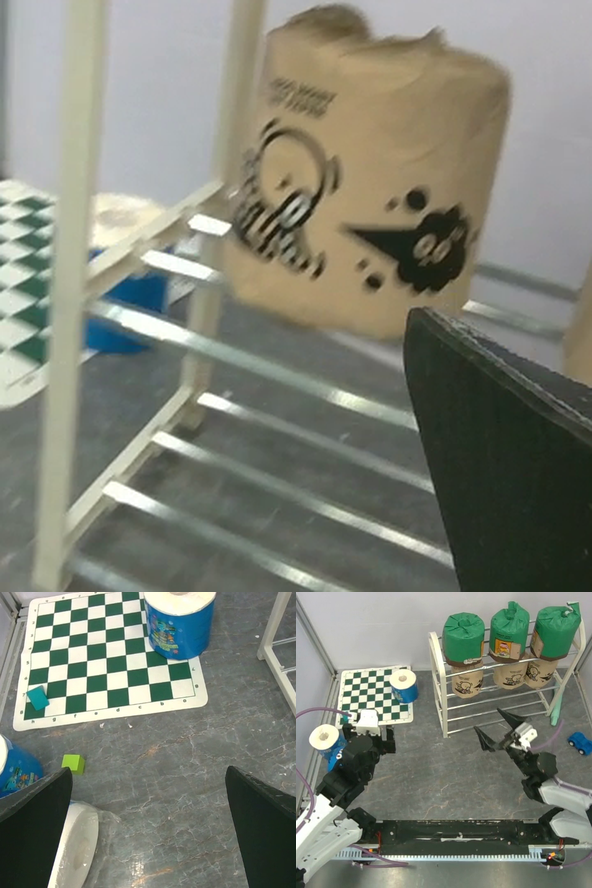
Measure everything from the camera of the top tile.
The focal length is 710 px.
### How wide does the hand have to open to take the tan rolls @ (365, 175), in cm?
10.2 centimetres

### Estimate the distance between the camera and the tan rolls @ (365, 175). Measure in cm.
26.8 centimetres

